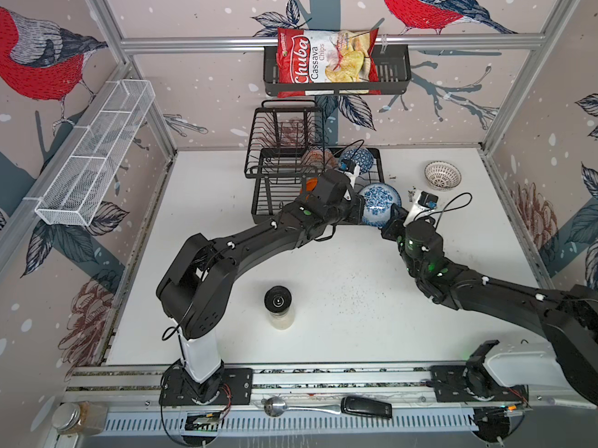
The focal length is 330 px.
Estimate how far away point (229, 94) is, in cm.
111.8
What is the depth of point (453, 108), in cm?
117.6
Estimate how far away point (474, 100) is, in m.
1.154
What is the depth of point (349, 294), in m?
0.887
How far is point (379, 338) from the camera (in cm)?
83.9
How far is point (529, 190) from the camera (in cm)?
105.9
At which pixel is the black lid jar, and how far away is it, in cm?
(277, 299), 76.1 cm
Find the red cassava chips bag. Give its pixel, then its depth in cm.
(346, 71), 90.6 cm
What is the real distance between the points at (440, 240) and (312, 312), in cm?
40.2
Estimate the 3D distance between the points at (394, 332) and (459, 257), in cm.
29.3
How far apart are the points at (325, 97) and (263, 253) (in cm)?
72.4
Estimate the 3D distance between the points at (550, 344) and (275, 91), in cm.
81.2
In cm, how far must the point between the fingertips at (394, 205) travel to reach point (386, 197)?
2.9
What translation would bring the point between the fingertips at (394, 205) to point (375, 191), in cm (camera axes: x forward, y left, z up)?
1.3, 4.5, 3.5
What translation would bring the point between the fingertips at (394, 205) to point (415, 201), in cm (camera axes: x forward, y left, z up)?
-10.5, -2.3, 1.7
